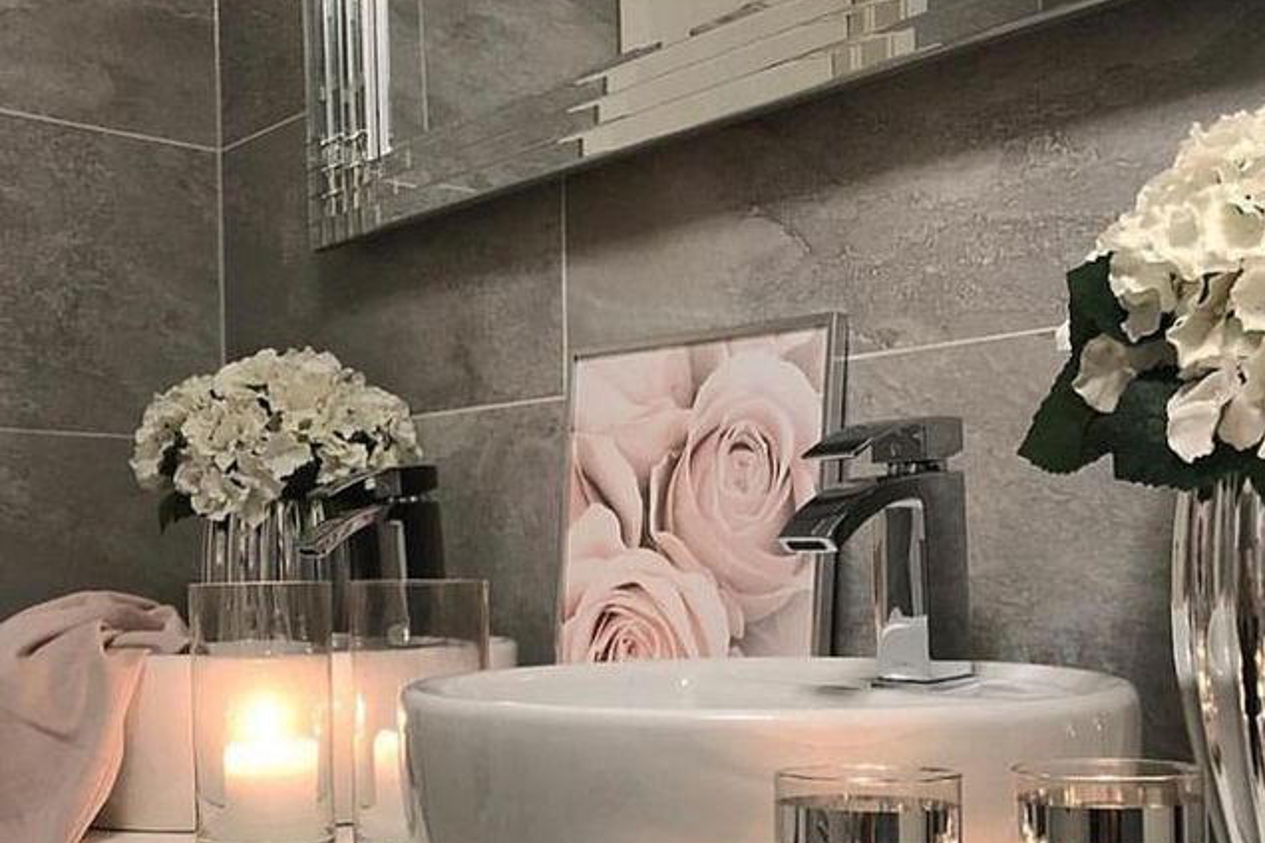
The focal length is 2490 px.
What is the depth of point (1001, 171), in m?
1.370
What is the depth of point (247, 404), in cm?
168.5
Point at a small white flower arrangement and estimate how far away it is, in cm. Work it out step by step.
Pixel: (267, 436)
Edges: (132, 462), (406, 408)
Apparent size = √((406 − 132)² + (462 − 408)²) = 279 px
Physical size ≈ 19.0 cm
Distance = focal length × physical size ÷ apparent size = 2490 × 19.0 ÷ 279 = 169.6 cm
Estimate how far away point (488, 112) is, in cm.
168.7
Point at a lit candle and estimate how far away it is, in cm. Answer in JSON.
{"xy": [271, 776], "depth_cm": 140.6}
